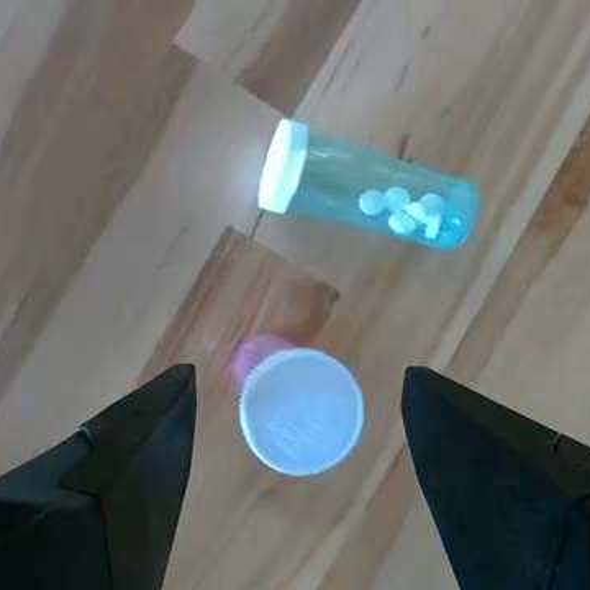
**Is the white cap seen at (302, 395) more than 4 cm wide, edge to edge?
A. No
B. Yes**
A

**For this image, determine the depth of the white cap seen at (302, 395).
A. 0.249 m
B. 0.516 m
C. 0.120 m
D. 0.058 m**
C

